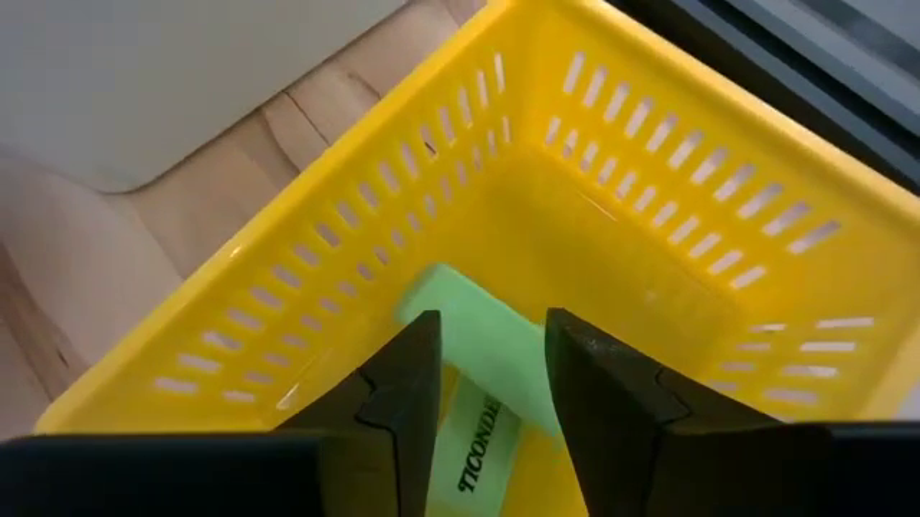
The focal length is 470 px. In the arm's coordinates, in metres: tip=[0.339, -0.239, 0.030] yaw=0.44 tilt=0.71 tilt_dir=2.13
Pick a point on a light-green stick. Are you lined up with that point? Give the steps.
Light-green stick: pixel (475, 376)
Spot straight below the gripper: (503, 340)
Offset right in the image ≈ -0.007 m
Offset up in the image ≈ -0.009 m
Image right, in the arm's axes = (cos(yaw), sin(yaw)) = (cos(0.44), sin(0.44)) = (0.905, 0.426)
Image up, in the arm's axes = (-sin(yaw), cos(yaw)) = (-0.426, 0.905)
Move = offset right · image right + offset up · image up = -0.007 · (0.905, 0.426) + (-0.009) · (-0.426, 0.905) = (-0.003, -0.011) m
Target = tip + move = (0.339, -0.239) + (-0.003, -0.011) = (0.336, -0.250) m
Length of the move = √((-0.003)² + (-0.011)²) = 0.011 m
Lined up (within 0.02 m)? 0.011 < 0.02, so yes
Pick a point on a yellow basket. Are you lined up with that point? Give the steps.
Yellow basket: pixel (676, 216)
Spot straight below the gripper: (503, 340)
Offset right in the image ≈ 0.050 m
Offset up in the image ≈ 0.035 m
Image right, in the arm's axes = (cos(yaw), sin(yaw)) = (cos(0.44), sin(0.44)) = (0.905, 0.426)
Image up, in the arm's axes = (-sin(yaw), cos(yaw)) = (-0.426, 0.905)
Move = offset right · image right + offset up · image up = 0.050 · (0.905, 0.426) + 0.035 · (-0.426, 0.905) = (0.030, 0.053) m
Target = tip + move = (0.339, -0.239) + (0.030, 0.053) = (0.369, -0.186) m
Length of the move = √(0.030² + 0.053²) = 0.061 m
Lined up (within 0.02 m)? 0.061 ≥ 0.02, so no
